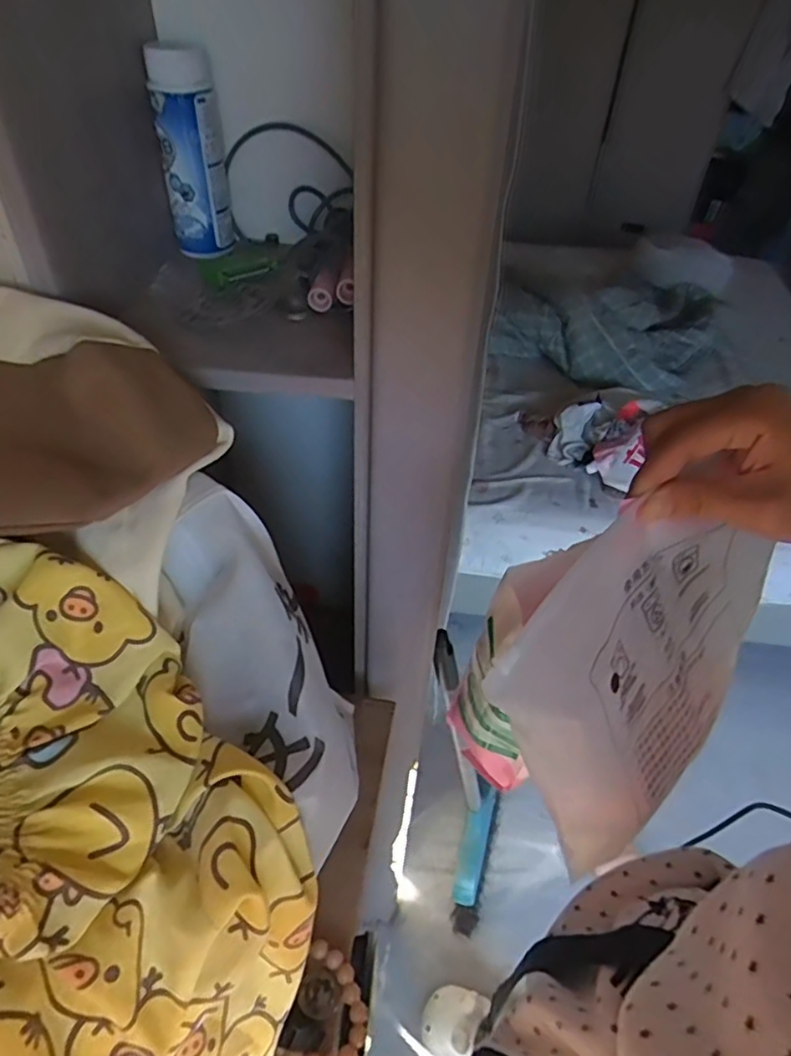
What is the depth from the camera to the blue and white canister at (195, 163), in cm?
51.8
